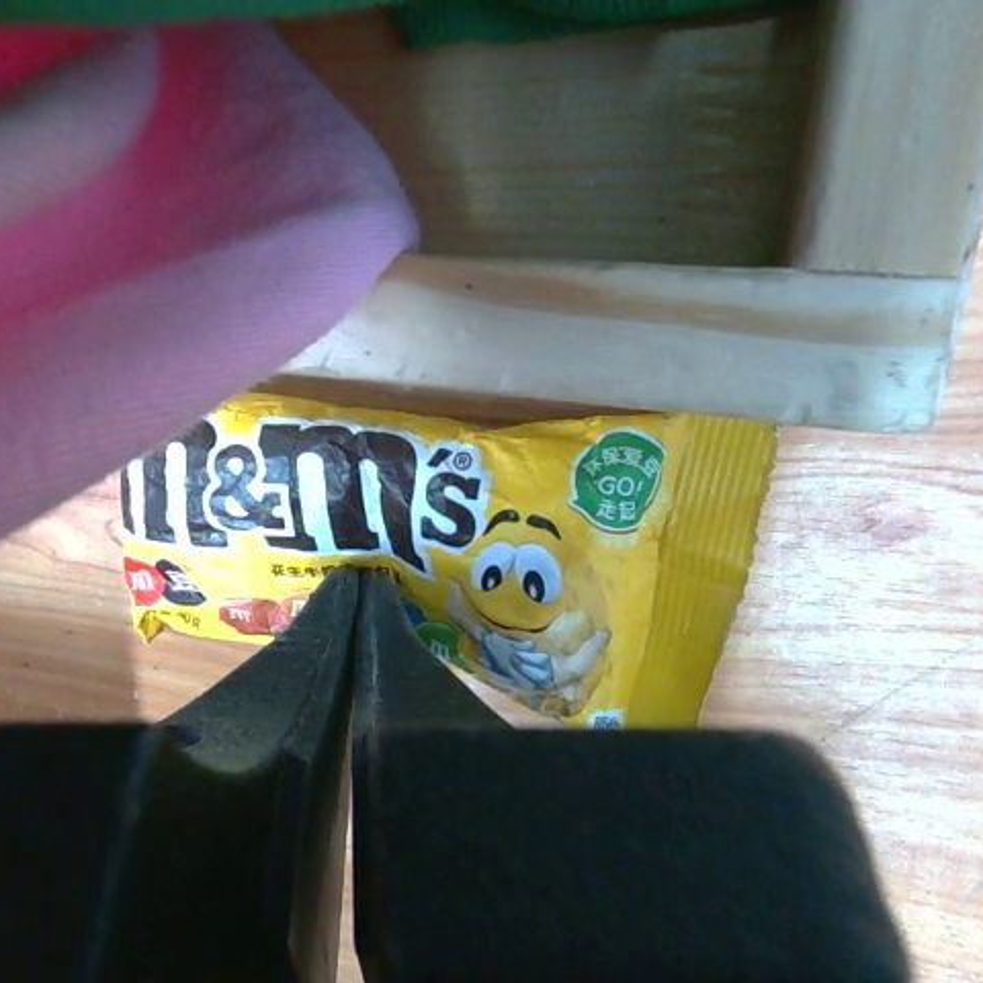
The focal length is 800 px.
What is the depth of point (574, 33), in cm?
13.2
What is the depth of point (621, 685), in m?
0.13
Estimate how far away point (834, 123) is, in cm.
8.0
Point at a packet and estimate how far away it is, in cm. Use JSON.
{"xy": [564, 533], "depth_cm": 12.5}
